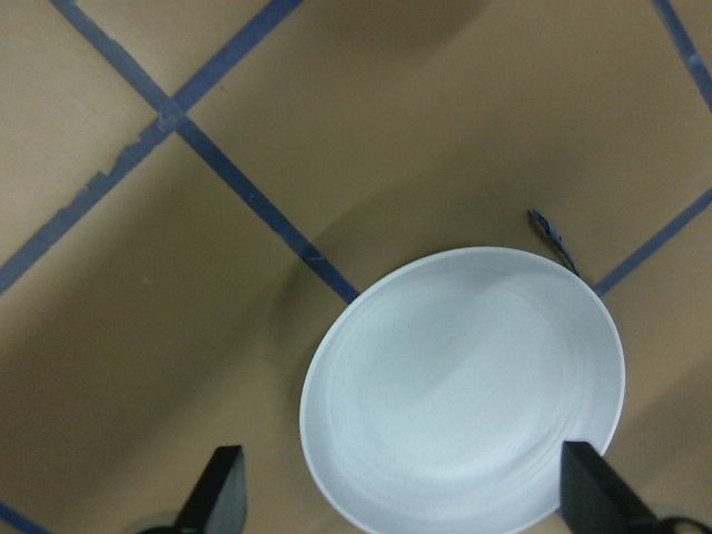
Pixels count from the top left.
Input: What distance separates the surface at 474,471 from the camera?
Output: 0.356m
Input: Find the distance between the surface at 481,63 and the surface at 293,184.
Output: 0.125m
Input: Estimate the true distance between the surface at 191,68 and the surface at 145,350.
Output: 0.162m
Input: What's the distance from my viewpoint to the surface at 396,249?
Output: 0.311m
Input: What depth does the camera see the surface at 191,68 at?
Output: 0.268m
Input: Give me the depth of the surface at 234,405.
Output: 0.322m
Input: Range to the surface at 293,184?
Output: 0.291m
